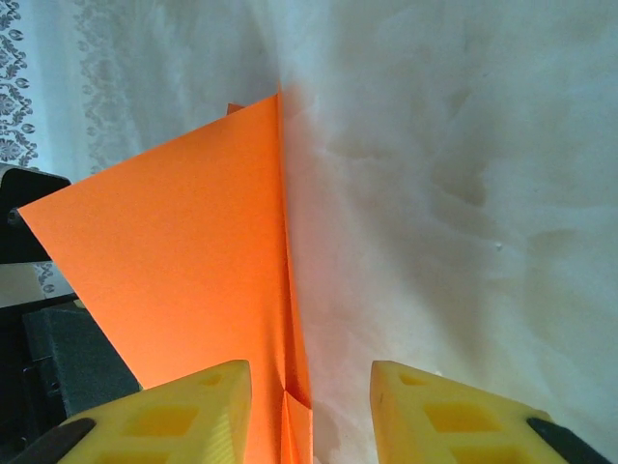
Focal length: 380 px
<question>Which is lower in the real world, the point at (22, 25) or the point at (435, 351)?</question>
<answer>The point at (435, 351)</answer>
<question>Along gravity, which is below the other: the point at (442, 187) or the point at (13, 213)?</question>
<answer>The point at (442, 187)</answer>
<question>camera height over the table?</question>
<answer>0.080 m</answer>
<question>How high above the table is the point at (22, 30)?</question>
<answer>0.031 m</answer>
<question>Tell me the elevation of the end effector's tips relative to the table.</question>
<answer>0.026 m</answer>
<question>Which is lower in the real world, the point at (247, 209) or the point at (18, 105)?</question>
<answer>The point at (247, 209)</answer>
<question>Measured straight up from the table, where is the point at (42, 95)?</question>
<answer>0.019 m</answer>
